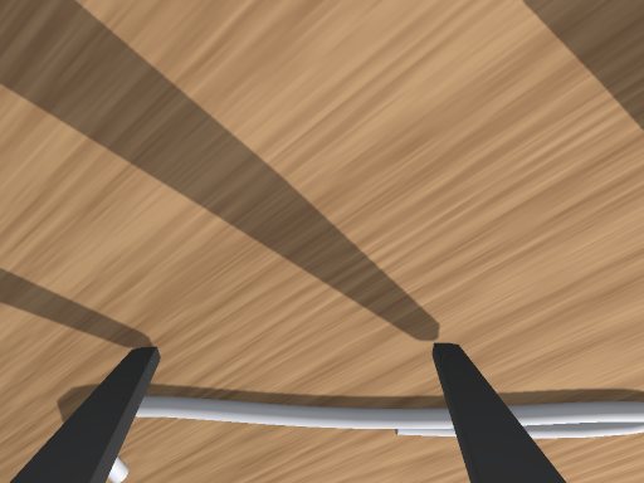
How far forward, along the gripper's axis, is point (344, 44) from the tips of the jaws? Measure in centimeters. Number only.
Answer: 0.5
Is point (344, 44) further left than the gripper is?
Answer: no
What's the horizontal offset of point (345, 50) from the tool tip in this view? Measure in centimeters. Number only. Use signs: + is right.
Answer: 1.2
